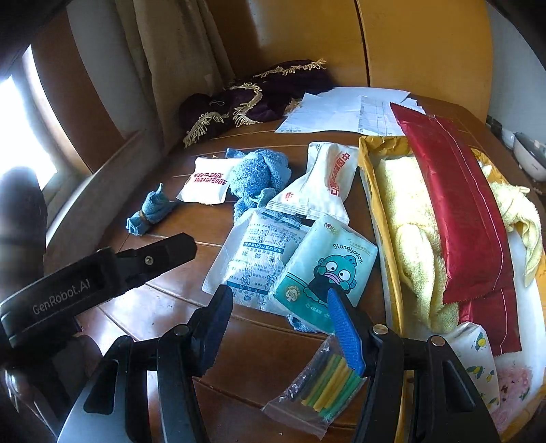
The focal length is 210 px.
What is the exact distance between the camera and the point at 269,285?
145 millimetres

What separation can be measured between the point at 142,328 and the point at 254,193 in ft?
0.600

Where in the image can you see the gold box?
[375,218]

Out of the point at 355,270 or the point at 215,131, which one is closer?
the point at 355,270

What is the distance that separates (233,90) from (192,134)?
14.3cm

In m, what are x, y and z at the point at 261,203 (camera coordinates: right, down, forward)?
(-0.016, -0.028, 0.191)

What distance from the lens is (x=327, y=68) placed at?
0.443 meters

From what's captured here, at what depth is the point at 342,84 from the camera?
0.474m

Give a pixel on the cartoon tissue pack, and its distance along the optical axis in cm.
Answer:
[324, 269], 13.9 cm

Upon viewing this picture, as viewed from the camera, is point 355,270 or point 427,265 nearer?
point 427,265

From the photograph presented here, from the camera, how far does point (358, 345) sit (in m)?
0.069

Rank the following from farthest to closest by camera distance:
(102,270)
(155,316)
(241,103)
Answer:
(241,103) > (155,316) > (102,270)

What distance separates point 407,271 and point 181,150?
47.5cm

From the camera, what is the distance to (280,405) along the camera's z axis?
9.4 centimetres

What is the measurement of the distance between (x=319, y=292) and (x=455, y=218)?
10.4 centimetres

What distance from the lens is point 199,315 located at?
0.084 m

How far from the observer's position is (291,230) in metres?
0.167

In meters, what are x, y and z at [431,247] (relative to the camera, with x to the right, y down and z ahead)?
(0.091, 0.008, 0.101)

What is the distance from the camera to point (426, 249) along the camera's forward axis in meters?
0.102
